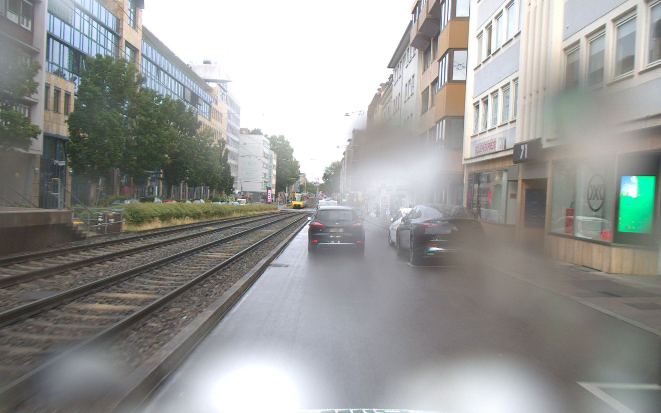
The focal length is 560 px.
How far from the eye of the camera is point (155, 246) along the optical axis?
1756 centimetres

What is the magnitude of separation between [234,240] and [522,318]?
16.4m

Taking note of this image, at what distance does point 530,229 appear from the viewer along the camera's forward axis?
739 inches

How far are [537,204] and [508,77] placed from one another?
5.28 m

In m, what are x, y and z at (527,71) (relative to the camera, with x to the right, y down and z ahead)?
(6.41, -4.19, 18.60)

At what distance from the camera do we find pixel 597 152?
44.7 ft

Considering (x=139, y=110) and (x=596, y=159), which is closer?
(x=596, y=159)

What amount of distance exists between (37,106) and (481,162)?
29.9 m

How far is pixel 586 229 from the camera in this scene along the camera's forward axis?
14422mm

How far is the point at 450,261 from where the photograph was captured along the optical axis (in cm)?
1422

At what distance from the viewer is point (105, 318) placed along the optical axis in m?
7.53

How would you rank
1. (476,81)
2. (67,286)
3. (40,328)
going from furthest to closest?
(476,81)
(67,286)
(40,328)

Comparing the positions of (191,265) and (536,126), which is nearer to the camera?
(191,265)

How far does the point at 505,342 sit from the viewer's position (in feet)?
21.1

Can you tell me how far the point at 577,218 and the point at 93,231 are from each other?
17673 mm

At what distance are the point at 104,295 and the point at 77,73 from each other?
40.3m

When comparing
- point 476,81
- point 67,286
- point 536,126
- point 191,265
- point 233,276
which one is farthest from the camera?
point 476,81

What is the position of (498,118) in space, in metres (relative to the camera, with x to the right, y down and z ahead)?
(6.36, -3.17, 21.73)

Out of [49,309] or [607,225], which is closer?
[49,309]

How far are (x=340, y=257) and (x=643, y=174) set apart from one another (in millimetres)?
8053

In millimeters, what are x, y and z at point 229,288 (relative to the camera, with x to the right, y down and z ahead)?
(-1710, 1320, 8957)

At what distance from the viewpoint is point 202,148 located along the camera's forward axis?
234 ft

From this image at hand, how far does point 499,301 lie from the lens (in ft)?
30.7
